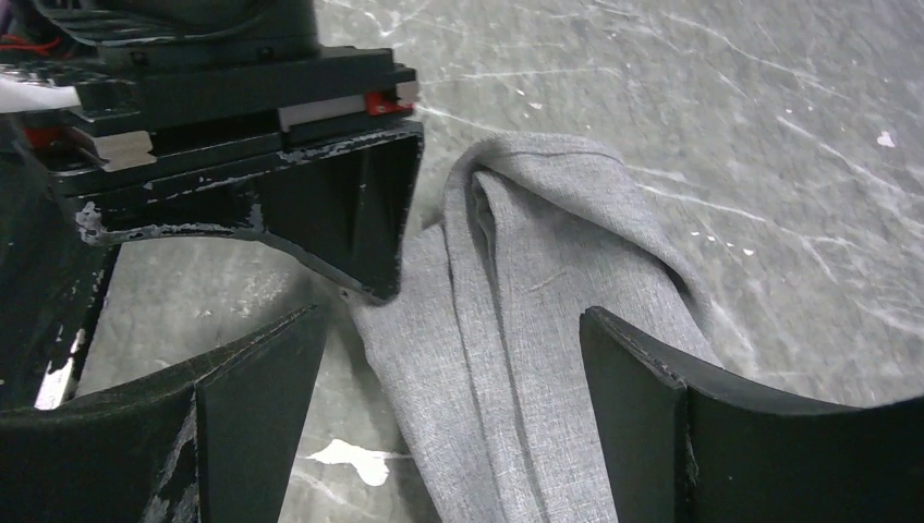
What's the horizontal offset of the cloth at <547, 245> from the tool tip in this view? right by 43 mm
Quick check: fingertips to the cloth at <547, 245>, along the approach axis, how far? 72 mm
